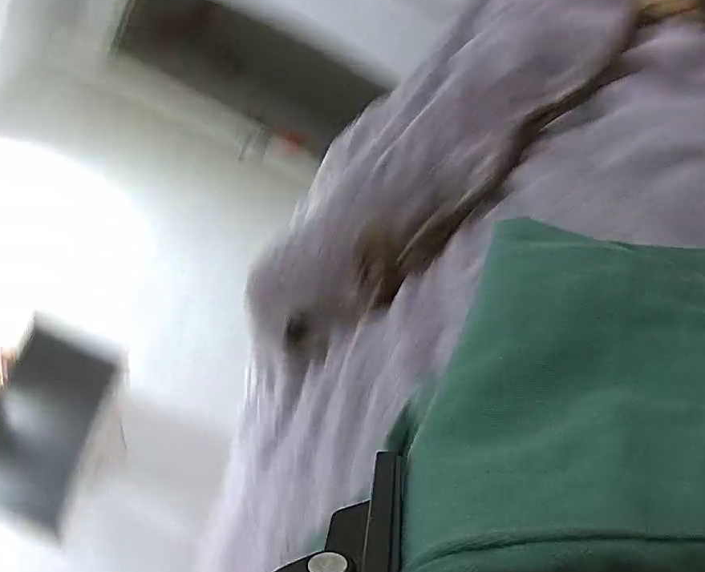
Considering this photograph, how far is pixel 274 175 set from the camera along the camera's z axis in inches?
88.34

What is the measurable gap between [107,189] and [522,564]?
2.129 meters

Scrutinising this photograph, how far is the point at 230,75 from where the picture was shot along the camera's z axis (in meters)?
2.424

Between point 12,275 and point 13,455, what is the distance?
657mm

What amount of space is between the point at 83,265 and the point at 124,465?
2.478 ft

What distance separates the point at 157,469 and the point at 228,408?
13.99 inches

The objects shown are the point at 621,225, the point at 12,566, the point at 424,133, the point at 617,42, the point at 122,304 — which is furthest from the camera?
the point at 122,304

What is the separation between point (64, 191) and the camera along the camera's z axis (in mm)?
1756

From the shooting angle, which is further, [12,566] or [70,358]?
[70,358]

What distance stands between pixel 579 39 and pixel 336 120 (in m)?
2.119

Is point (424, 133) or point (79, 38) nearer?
point (424, 133)

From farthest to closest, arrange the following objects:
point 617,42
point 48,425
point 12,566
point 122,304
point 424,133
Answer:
point 122,304, point 48,425, point 12,566, point 424,133, point 617,42

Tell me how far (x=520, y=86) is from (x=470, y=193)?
149mm

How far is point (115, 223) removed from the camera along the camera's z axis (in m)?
1.821

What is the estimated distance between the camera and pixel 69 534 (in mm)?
1227

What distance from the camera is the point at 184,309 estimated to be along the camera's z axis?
1.830 metres

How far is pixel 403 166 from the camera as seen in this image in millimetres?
680

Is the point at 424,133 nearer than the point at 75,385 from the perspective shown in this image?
Yes

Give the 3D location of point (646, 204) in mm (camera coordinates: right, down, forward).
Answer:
(214, -66, 316)

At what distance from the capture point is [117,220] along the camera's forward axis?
1831 millimetres

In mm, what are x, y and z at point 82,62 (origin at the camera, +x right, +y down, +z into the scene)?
(-1374, -1151, 2034)

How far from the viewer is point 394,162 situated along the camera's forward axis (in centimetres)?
69.3

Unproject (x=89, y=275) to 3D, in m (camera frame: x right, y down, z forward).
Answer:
(-0.996, -0.060, 1.681)
